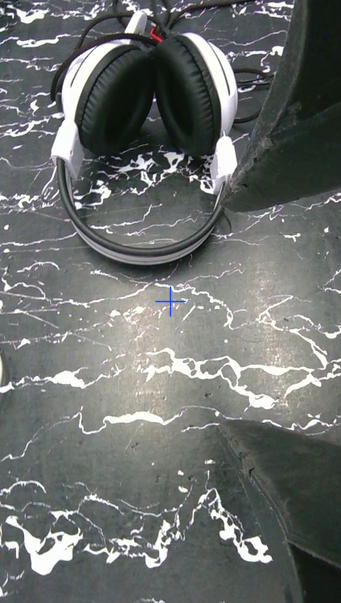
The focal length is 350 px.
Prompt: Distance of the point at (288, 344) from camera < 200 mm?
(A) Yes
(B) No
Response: B

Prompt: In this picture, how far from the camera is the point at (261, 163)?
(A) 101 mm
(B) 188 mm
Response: A

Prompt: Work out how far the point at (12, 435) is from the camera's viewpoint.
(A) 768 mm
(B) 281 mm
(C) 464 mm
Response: B

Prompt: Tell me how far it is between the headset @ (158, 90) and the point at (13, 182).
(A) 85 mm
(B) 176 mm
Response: B

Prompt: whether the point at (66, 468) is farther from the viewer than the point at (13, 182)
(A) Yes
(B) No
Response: B

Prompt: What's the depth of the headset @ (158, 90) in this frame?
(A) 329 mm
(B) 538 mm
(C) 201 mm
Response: A

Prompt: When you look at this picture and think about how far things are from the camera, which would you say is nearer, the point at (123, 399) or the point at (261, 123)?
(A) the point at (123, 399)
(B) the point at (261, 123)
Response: B

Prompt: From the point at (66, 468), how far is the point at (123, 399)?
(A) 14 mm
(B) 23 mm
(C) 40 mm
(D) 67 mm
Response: D

